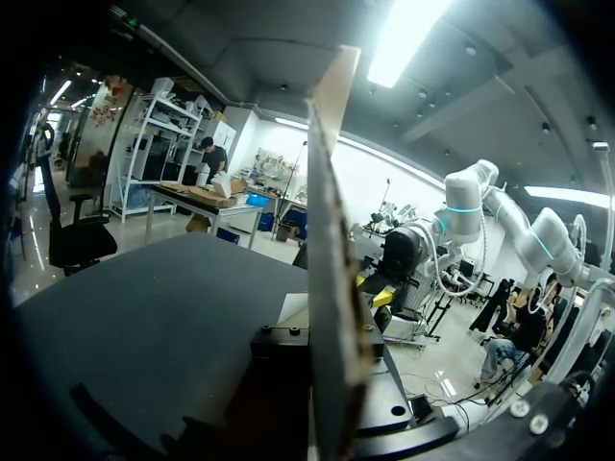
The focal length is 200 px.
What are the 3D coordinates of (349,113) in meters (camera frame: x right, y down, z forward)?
(0.742, -2.801, 3.907)

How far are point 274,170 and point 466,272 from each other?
4.983 m

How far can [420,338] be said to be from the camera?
1618 millimetres

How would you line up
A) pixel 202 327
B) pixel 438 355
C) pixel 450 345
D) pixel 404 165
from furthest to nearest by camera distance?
pixel 404 165 → pixel 450 345 → pixel 438 355 → pixel 202 327

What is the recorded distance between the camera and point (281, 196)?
4327 mm

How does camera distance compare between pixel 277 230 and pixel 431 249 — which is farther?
pixel 277 230

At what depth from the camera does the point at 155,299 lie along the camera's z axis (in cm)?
28.6

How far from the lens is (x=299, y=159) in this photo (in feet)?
14.807

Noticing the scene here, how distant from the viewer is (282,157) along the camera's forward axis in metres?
4.528

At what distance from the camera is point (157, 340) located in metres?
0.208

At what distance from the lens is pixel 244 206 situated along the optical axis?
65.56 inches

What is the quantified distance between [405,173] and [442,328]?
3946 mm

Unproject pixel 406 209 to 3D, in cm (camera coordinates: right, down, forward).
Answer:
(100.1, -30.9, 206.8)

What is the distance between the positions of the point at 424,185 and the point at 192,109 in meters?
5.521

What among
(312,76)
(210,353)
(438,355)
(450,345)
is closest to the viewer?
(210,353)

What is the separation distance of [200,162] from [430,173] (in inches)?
201.61

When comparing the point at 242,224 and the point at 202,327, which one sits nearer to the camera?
the point at 202,327

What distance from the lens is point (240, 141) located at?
3.870 metres

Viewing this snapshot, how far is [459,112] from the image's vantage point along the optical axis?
1856mm

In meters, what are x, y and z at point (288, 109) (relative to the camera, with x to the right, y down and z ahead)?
(-0.632, -2.948, 3.920)

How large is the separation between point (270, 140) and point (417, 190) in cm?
399.3

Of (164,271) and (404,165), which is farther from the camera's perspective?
(404,165)

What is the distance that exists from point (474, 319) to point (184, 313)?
4394mm
